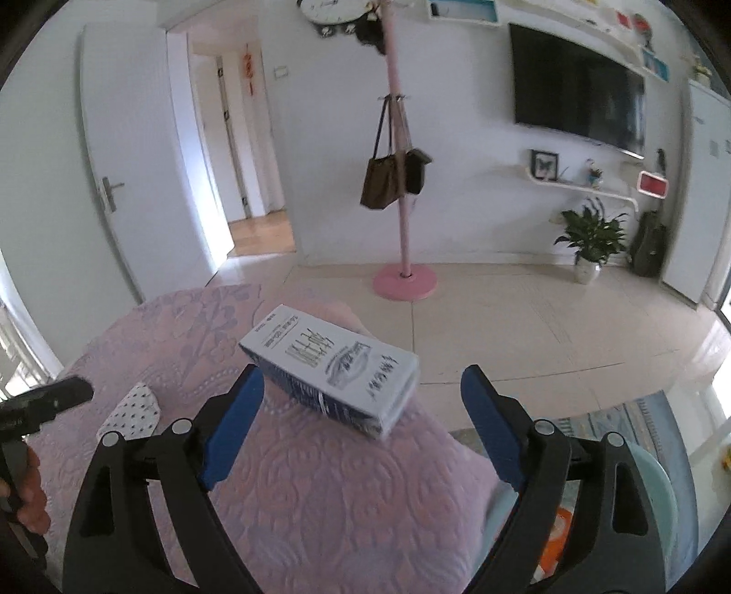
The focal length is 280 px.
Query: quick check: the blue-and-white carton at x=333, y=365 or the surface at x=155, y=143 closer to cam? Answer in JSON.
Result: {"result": "blue-and-white carton at x=333, y=365"}
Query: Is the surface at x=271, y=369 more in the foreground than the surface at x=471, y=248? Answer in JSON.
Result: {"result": true}
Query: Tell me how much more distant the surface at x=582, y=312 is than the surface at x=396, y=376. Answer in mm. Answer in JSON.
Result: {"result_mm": 1042}
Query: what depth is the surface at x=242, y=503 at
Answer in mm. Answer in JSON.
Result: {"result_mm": 136}
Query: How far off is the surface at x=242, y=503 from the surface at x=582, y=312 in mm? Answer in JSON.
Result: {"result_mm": 1671}
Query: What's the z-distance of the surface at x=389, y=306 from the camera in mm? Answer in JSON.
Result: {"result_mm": 1452}
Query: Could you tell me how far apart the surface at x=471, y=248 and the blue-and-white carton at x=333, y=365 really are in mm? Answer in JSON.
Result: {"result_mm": 1656}
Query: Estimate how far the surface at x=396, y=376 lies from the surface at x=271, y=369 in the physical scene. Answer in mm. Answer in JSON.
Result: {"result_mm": 94}
